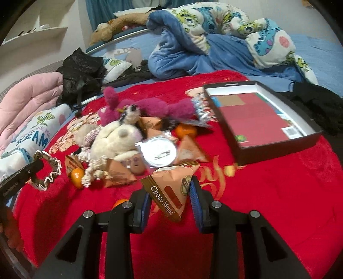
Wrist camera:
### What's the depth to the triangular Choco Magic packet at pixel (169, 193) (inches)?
3.9

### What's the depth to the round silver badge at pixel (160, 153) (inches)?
8.5

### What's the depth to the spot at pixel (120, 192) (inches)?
7.5

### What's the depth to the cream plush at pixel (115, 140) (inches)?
8.7

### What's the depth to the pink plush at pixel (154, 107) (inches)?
10.1

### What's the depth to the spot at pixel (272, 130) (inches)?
8.3

